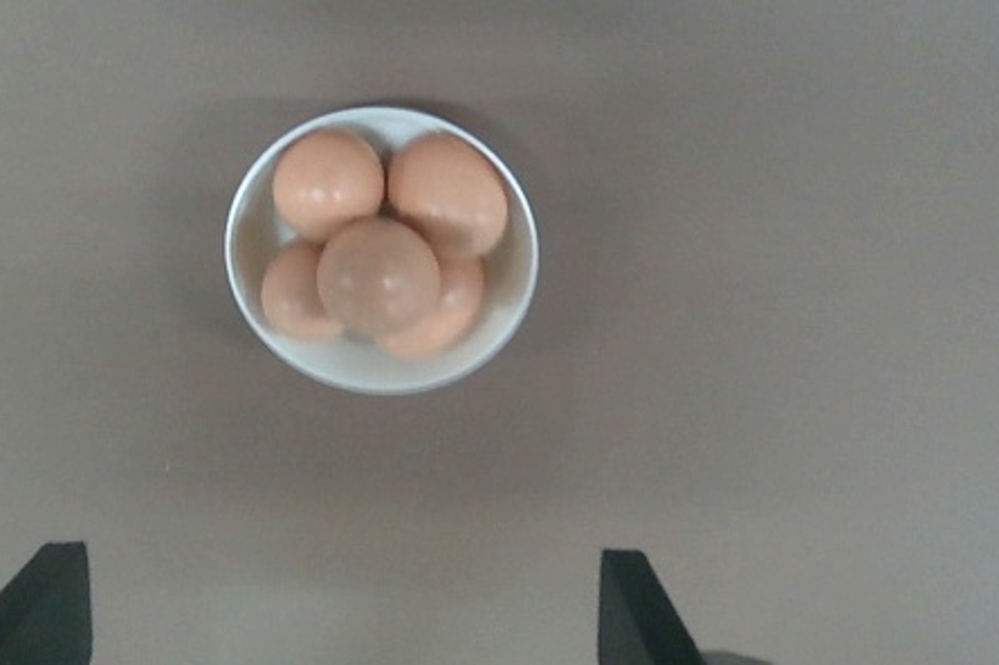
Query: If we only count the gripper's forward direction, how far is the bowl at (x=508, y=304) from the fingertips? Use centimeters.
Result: 18.4 centimeters.
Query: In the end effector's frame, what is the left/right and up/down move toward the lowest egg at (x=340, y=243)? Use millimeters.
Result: 12 millimeters left, 47 millimeters up.
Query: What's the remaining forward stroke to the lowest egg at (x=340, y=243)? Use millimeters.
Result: 147 millimeters.
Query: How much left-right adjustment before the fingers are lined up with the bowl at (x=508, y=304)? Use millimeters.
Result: 52 millimeters right.
